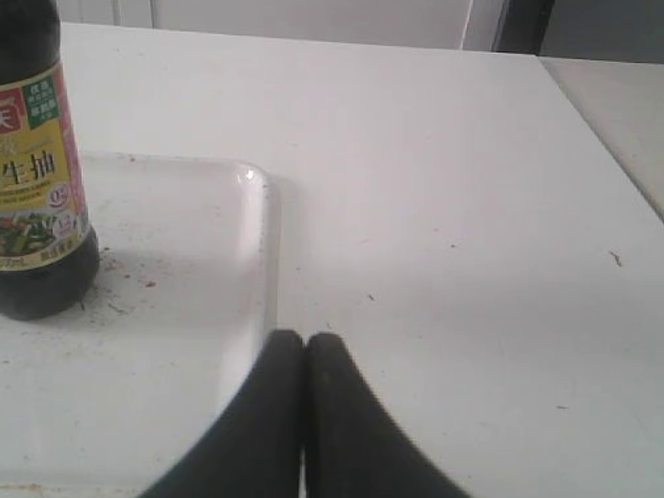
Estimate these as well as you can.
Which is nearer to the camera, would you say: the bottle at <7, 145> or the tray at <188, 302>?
the bottle
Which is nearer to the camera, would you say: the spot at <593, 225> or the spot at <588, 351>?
the spot at <588, 351>
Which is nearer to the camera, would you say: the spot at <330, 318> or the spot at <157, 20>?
the spot at <330, 318>
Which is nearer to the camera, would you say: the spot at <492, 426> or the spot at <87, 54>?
the spot at <492, 426>
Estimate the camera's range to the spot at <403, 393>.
32.1 cm
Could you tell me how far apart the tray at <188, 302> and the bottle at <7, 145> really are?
12.6 cm
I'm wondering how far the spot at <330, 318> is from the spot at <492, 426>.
9.9 cm
